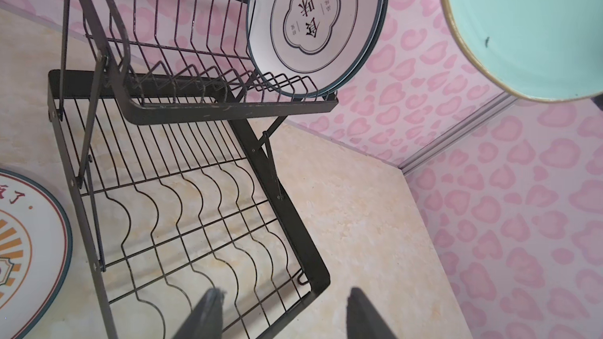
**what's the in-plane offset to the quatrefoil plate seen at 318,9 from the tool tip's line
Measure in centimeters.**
4 cm to the right, then 8 cm up

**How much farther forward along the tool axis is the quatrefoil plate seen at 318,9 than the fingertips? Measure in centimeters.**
32 cm

